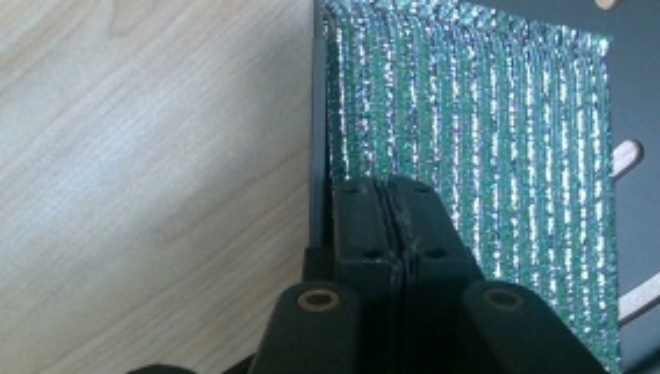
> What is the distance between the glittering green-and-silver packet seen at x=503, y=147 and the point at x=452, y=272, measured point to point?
0.067 metres
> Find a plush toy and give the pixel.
I can't find the plush toy in this picture.
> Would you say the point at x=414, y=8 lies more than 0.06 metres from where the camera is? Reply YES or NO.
YES
